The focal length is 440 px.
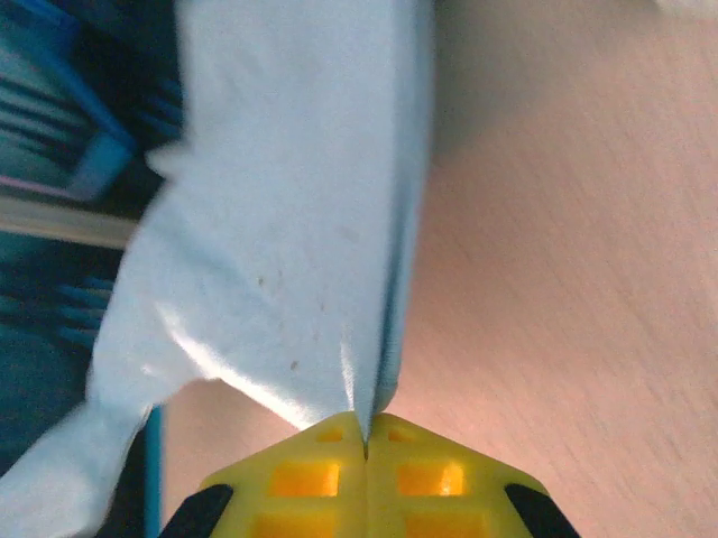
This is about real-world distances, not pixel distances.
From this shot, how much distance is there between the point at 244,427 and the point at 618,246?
0.46m

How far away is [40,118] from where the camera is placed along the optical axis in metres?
0.53

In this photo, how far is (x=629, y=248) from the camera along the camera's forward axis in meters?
0.27

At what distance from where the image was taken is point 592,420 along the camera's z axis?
26.8 centimetres

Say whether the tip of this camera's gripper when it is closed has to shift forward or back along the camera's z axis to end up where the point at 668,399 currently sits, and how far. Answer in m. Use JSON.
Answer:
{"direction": "forward", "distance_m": 0.149}

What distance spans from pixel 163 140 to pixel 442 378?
496mm

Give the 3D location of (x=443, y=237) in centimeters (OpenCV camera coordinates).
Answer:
(6.9, -3.0, 36.6)

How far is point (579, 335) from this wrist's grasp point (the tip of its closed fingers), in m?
0.23

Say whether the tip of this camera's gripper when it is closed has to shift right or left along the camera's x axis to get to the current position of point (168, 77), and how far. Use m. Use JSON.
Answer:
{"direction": "left", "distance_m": 0.218}

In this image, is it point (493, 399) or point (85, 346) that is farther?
point (85, 346)

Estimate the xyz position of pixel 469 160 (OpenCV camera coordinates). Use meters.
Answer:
(0.089, -0.092, 0.357)

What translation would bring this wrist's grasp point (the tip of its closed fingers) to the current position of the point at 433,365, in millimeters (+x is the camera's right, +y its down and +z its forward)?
(58, 41, 264)

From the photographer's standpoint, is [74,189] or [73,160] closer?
[73,160]

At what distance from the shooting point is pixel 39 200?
715 millimetres

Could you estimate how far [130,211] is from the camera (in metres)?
0.78

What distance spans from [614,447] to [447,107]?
0.941 feet

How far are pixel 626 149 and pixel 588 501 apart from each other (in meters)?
0.22

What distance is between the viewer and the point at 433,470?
0.07 meters

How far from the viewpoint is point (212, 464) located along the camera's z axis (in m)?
0.59

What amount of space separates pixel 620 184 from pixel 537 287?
83 mm

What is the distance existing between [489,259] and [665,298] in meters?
0.12

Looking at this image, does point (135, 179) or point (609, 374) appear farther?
point (135, 179)

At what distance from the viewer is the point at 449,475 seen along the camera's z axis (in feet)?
0.23

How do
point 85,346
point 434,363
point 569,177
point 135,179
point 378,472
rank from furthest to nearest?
point 85,346 > point 135,179 > point 434,363 > point 569,177 > point 378,472

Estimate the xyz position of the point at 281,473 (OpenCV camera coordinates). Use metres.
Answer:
(-0.013, 0.032, 0.070)

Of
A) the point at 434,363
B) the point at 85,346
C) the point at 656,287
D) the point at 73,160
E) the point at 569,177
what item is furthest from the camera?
the point at 85,346

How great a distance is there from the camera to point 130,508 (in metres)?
0.74
